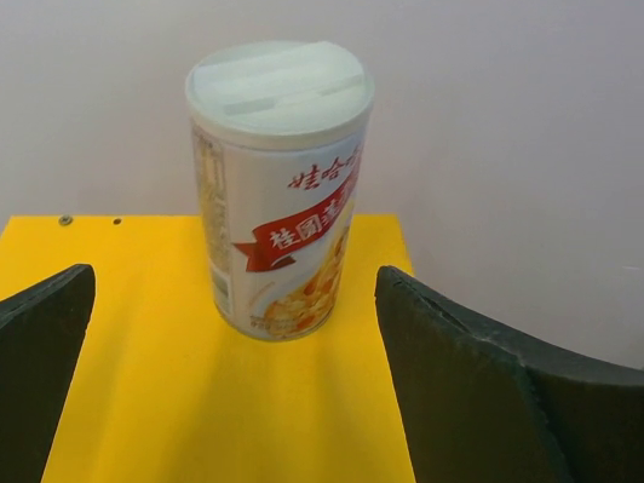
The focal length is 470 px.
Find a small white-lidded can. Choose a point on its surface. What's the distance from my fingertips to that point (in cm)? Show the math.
Where the fingertips would meet: pixel (232, 278), depth: about 14.9 cm
Small white-lidded can: pixel (279, 109), depth: about 14.9 cm
Forward = object depth - fingertip depth = 14.9 - 14.9 = 0.0 cm
Right of the fingertips: about 1.5 cm
Down from the fingertips: about -5.3 cm
Total distance = sqrt(forward^2 + right^2 + down^2) = sqrt(0.0^2 + 1.5^2 + (-5.3)^2) = 5.5 cm
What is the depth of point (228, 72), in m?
0.16
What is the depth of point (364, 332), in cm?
22.8
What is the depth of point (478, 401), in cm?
8.2
